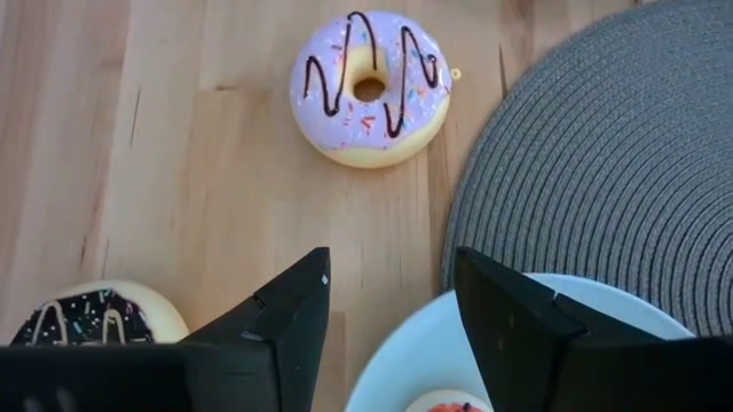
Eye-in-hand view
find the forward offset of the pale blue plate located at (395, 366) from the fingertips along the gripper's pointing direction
48 mm
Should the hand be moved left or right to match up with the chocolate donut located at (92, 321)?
left
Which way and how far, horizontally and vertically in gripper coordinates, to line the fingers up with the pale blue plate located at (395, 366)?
5 mm right, 82 mm down
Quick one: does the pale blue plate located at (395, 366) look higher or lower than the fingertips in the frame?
lower
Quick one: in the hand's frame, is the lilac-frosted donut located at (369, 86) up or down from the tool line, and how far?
45 mm up
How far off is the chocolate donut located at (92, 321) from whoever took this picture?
165 mm
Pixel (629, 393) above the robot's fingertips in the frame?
no
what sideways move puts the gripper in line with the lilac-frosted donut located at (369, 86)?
8 mm left
